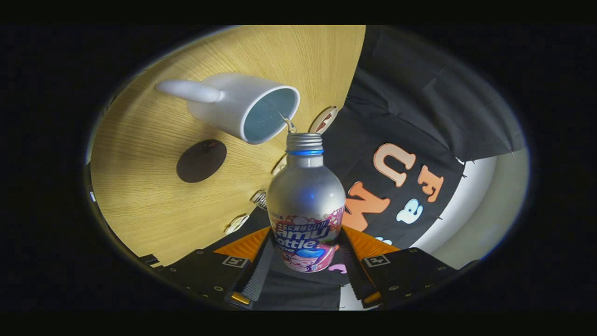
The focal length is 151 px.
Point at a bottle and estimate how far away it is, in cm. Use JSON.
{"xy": [305, 205], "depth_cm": 10.3}
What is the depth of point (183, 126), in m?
0.132
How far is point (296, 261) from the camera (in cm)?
12.5
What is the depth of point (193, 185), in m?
0.220
